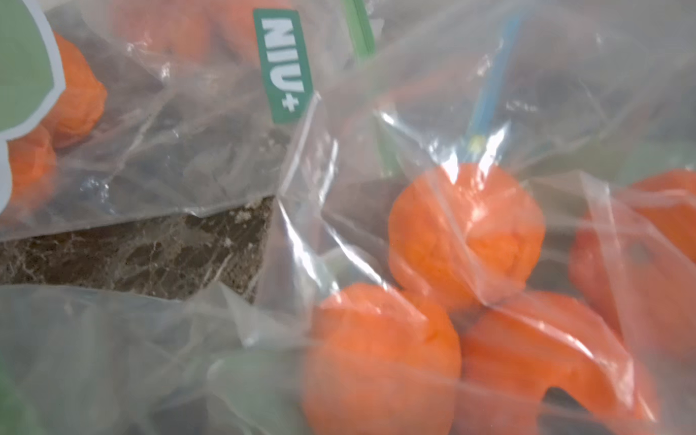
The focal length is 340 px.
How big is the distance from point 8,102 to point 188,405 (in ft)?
0.59

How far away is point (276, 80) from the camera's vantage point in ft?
0.65

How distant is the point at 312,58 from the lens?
0.653 ft

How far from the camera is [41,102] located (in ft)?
0.60

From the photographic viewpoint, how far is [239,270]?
205 mm

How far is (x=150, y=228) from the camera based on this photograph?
21.7 centimetres

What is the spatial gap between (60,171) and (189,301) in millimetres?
126

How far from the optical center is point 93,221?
21.7 cm

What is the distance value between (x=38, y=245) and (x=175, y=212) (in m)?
0.07

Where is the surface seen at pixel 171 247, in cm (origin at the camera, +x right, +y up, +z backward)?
(-10.4, -1.7, -21.0)

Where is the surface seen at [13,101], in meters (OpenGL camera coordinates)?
(-0.163, 0.053, -0.177)

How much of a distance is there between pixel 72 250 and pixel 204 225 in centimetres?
7.0

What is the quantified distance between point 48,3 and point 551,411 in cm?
28.2

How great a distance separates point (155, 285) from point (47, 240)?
0.07 metres

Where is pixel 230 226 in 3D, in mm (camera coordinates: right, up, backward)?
(-74, -5, -222)

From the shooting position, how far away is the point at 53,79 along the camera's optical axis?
186 millimetres

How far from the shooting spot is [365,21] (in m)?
0.20

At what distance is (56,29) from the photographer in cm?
21.5
